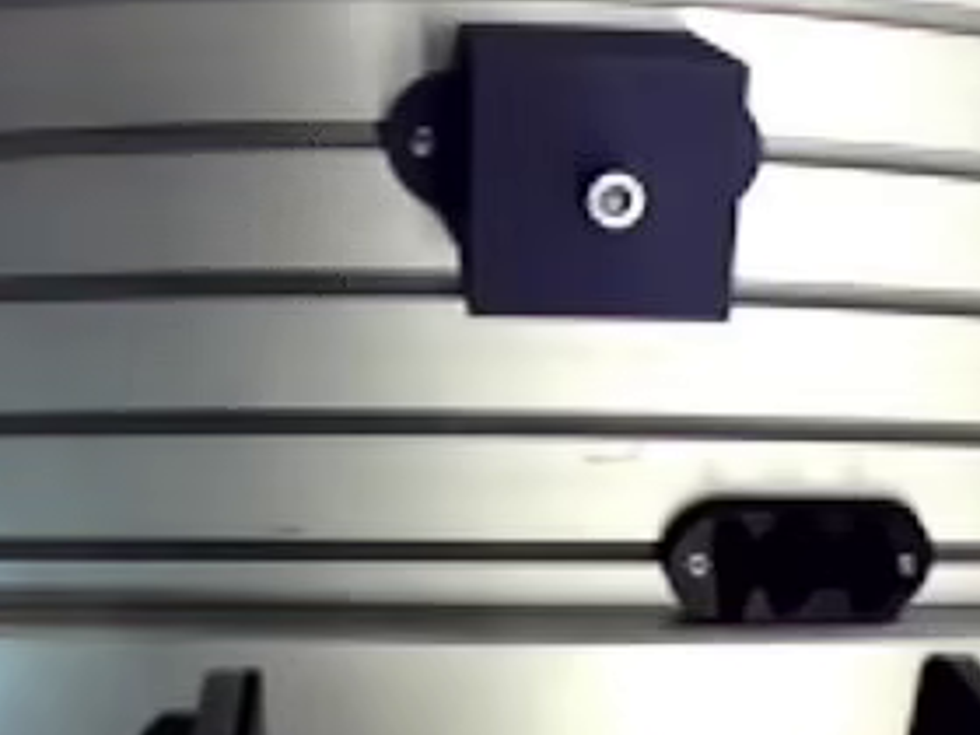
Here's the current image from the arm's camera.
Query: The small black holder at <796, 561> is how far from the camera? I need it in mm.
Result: roughly 464 mm
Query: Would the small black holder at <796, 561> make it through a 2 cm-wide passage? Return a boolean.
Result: false
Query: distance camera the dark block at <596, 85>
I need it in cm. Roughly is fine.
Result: roughly 33 cm
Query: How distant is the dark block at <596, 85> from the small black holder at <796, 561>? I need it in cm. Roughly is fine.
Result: roughly 20 cm
